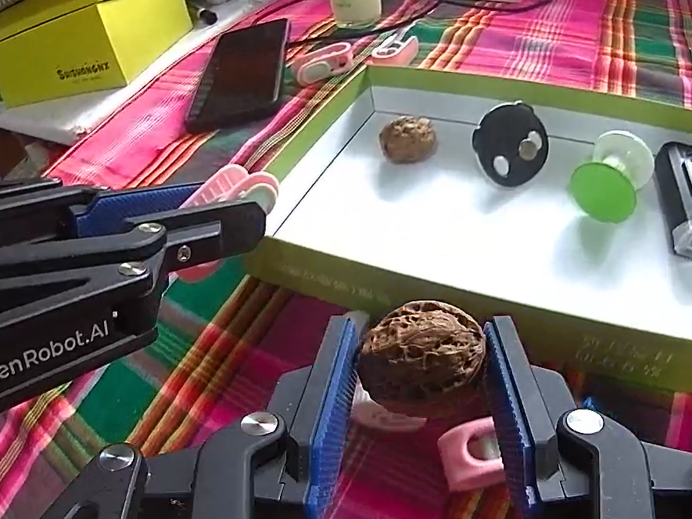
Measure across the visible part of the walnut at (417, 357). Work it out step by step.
Actual size ≈ 2.9 cm
Edge pixels: (360, 350), (482, 366)
Size in pixels = √((482 - 360)² + (366 - 350)²) = 123 px
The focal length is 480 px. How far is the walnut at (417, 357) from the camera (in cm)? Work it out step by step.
Distance from the camera = focal length × actual size / size in pixels = 480 × 2.9 / 123 = 11.3 cm
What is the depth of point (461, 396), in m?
0.107
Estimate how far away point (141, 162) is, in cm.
30.6
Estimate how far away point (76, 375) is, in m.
0.079
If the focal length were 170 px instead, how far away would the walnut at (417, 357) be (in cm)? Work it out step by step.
Distance from the camera = focal length × actual size / size in pixels = 170 × 2.9 / 123 = 4.0 cm
